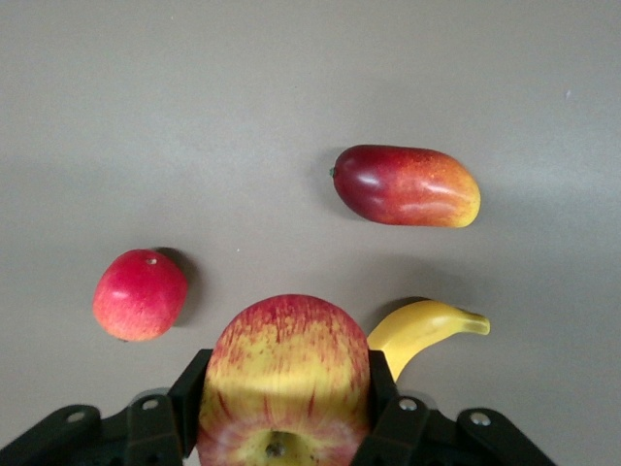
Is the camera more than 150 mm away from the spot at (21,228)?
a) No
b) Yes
b
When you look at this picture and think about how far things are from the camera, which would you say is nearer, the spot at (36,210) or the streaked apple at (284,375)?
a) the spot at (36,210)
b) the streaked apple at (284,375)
b
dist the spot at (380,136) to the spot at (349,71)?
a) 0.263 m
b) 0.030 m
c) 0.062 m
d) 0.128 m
c
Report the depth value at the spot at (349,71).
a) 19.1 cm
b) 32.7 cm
b
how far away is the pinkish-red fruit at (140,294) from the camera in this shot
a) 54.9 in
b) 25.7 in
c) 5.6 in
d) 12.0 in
d
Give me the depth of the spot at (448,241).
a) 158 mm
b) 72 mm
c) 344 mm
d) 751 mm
c
